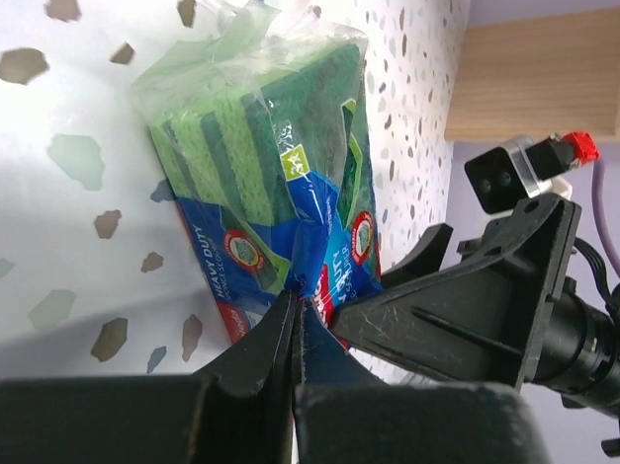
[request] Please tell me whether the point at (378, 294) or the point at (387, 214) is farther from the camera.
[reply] The point at (387, 214).
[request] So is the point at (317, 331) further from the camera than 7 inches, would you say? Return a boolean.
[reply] False
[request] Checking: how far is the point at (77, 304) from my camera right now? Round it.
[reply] 5 inches.
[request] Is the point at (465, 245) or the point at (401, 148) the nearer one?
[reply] The point at (465, 245).
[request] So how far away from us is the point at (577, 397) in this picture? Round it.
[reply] 8 inches.
